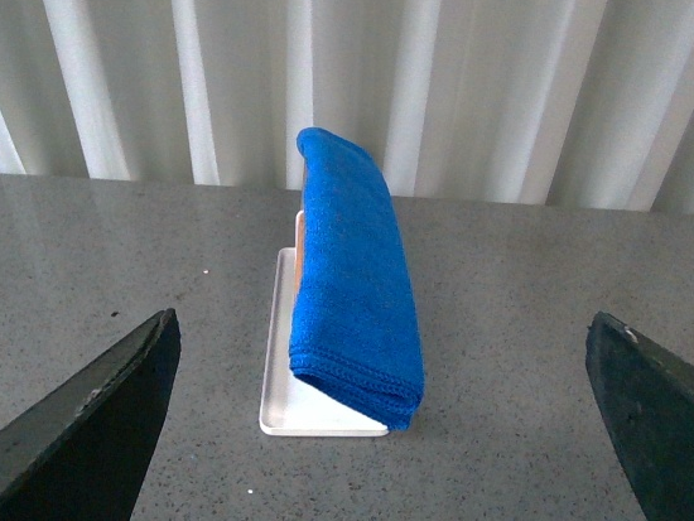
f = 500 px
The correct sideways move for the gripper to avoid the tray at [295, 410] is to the right.
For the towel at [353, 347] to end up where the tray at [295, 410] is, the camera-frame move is 0.044 m left, 0.078 m down and 0.106 m forward.
